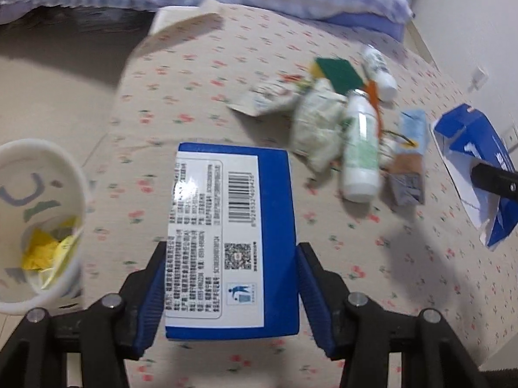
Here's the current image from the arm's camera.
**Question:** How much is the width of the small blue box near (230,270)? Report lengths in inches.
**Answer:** 2.2 in

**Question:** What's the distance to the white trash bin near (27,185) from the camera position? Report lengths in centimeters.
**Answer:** 28.1 cm

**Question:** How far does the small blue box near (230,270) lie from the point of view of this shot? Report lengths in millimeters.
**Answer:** 105 mm

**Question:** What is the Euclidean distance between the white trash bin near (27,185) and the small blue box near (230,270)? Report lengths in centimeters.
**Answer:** 32.8 cm

